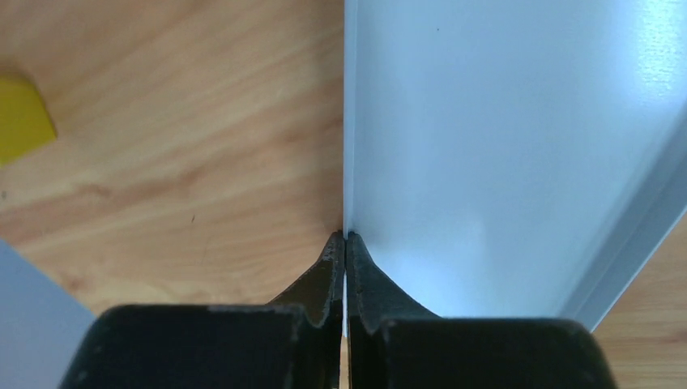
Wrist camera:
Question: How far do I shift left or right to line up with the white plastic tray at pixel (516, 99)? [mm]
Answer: right 50

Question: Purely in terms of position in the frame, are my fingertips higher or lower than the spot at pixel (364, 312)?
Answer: higher

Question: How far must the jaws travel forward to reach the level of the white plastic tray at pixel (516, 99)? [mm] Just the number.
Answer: 6

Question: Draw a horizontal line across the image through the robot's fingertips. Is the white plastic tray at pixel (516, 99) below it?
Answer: no

